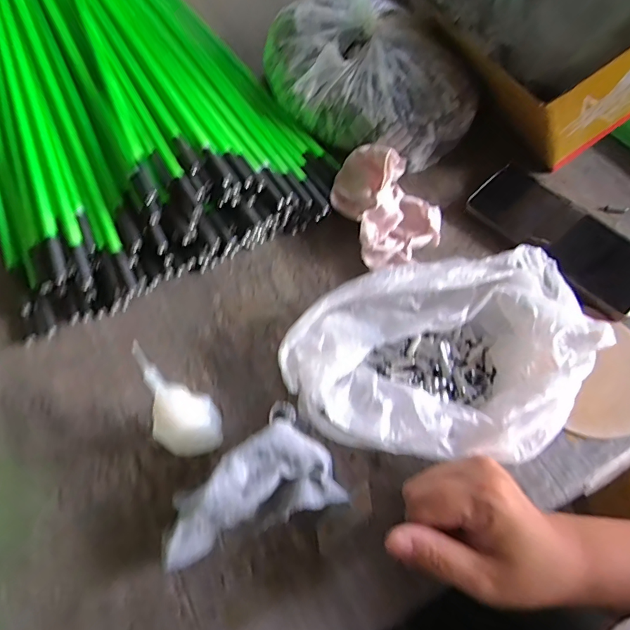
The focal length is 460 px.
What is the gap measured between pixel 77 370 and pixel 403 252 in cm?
27.0

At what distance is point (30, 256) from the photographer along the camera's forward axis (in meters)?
0.356

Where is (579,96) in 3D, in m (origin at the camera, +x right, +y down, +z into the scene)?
(0.204, -0.168, 0.353)

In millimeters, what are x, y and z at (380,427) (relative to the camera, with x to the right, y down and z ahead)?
(43, 73, 298)

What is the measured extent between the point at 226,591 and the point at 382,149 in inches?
13.20

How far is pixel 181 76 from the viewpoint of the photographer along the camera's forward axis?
0.428 m

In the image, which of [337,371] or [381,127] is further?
[381,127]

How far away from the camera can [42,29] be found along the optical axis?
44.8 cm

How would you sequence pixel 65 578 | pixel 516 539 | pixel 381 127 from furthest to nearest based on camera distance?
pixel 381 127, pixel 65 578, pixel 516 539

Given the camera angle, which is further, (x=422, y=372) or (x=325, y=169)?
(x=325, y=169)

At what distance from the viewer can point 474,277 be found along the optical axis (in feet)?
1.076

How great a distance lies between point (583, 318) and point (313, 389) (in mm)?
198

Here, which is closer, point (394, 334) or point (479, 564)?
point (479, 564)

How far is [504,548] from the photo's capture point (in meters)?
0.235

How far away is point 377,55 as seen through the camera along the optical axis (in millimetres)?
409

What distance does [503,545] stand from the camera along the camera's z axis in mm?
235

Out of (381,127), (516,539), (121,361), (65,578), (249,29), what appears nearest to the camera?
(516,539)

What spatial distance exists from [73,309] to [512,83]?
389 millimetres

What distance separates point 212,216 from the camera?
371mm

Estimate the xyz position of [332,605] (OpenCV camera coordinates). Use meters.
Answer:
(0.011, 0.175, 0.276)

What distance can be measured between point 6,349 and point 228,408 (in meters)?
0.173

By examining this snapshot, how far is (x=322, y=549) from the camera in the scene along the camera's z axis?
11.52 inches

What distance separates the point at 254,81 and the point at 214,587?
1.447 ft
